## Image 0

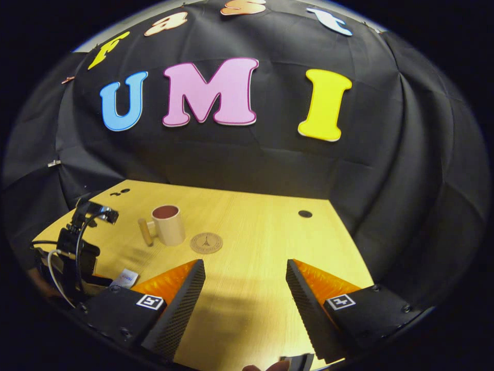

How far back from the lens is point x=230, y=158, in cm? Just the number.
63.4

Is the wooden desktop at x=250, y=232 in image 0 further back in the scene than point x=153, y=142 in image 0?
No.

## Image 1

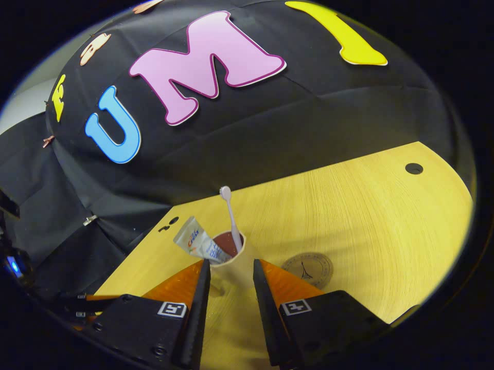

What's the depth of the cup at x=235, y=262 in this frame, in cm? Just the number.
19.5

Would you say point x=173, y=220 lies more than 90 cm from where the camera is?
No.

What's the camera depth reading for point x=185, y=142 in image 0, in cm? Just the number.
60.7

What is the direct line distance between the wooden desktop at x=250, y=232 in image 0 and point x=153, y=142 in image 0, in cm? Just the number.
57.4

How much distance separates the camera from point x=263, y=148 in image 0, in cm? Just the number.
60.2

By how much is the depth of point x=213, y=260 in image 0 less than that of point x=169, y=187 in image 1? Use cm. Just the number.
26.8

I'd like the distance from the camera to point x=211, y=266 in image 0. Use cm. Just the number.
32.2

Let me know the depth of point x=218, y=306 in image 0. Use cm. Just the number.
22.2

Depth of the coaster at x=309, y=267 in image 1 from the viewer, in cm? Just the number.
21.3

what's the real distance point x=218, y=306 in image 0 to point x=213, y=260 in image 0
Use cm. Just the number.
13.7

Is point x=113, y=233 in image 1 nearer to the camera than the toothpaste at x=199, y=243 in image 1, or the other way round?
toothpaste at x=199, y=243 in image 1

